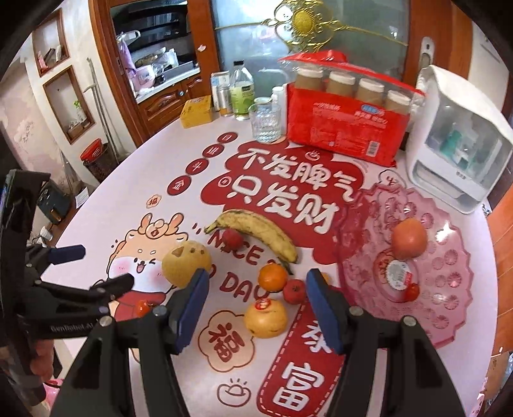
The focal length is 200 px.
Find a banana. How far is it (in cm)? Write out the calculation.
Position in the image: (256, 233)
Edges: (217, 217), (296, 250)
Size in the image = √((296 - 217)² + (250 - 217)²) = 86 px
Physical size ≈ 13.6 cm
Distance = focal length × physical size / size in the image = 200 × 13.6 / 86 = 31.6 cm
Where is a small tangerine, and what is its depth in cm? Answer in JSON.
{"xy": [142, 308], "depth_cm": 23.6}
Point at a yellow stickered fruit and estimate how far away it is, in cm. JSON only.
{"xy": [265, 318], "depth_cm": 19.9}
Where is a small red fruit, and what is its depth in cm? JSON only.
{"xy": [413, 291], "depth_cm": 21.3}
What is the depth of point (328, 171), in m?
0.401
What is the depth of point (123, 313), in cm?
24.9
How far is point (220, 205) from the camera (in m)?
0.366
